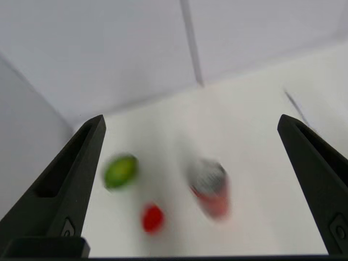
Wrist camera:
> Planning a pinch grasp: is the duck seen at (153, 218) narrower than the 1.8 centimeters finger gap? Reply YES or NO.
NO
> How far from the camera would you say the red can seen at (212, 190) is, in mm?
It's about 351 millimeters away.
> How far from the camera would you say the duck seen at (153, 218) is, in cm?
47.0 centimeters, roughly.
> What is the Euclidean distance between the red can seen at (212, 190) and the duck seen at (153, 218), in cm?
They're about 17.9 centimeters apart.
